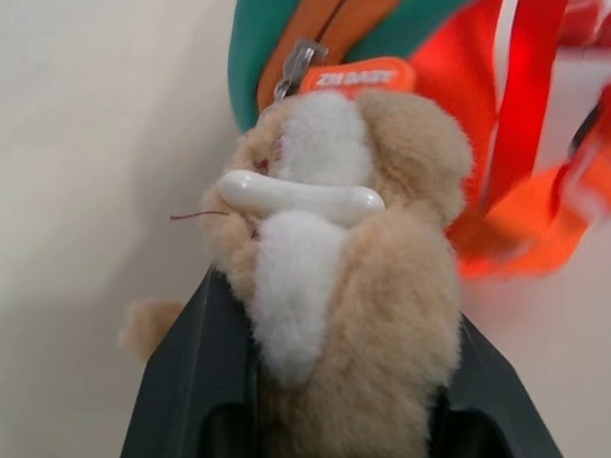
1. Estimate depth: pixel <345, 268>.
approx. 2.6 inches
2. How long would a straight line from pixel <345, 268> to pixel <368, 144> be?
approx. 1.0 inches
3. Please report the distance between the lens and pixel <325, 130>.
approx. 3.2 inches
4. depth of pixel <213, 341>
approx. 2.5 inches
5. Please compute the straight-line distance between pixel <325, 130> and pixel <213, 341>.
approx. 1.5 inches
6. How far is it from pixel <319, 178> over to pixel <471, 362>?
approx. 1.3 inches
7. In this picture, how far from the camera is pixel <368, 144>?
approx. 3.2 inches
